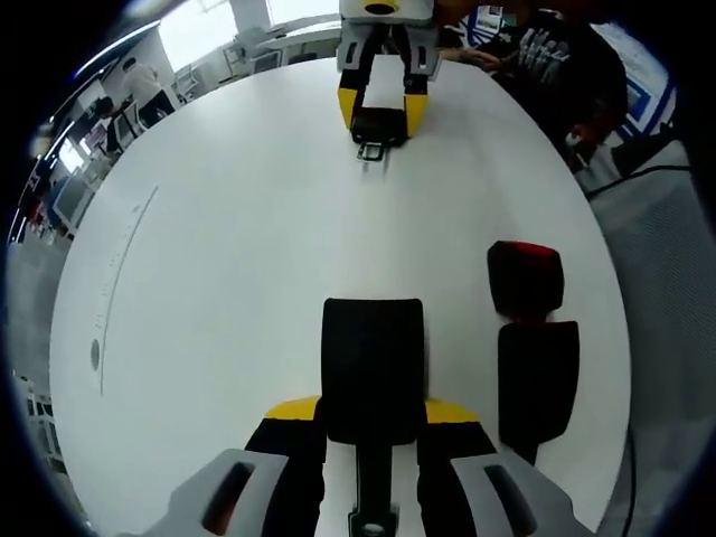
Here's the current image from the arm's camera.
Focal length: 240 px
Could you tell me how far apart the spot at 327,90 and the spot at 521,130 really are? Tell me briefly. Close to 27.8 centimetres.
What's the distance from my viewpoint to the spot at 521,130? Tell me briefly. About 22.0 centimetres from the camera.
The spot at 327,90 or the spot at 313,307: which one is nearer the camera? Tell me briefly. The spot at 313,307, I think.
